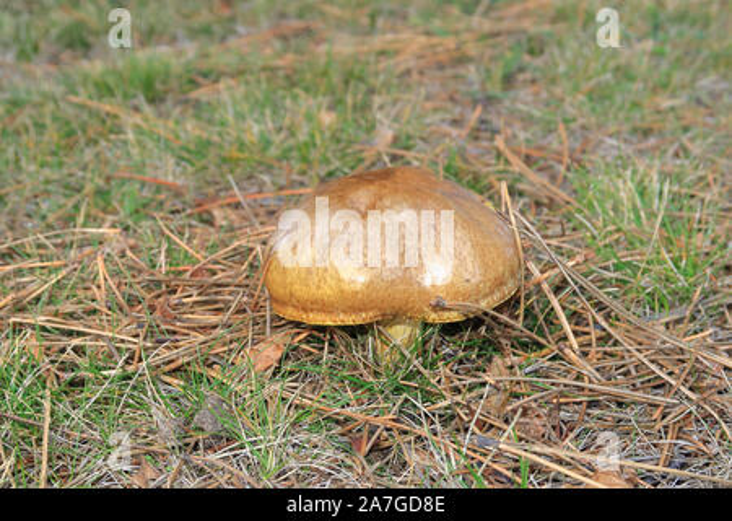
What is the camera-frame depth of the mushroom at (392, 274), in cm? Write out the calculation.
Edges: (264, 262), (521, 262)
Actual size parallel to the image plane ≈ 9.5 cm
Size in the image = 521 - 264 = 257 px
Focal length ≈ 1890 px
Depth = focal length × actual size / size in the image = 1890 × 9.5 / 257 = 69.9 cm
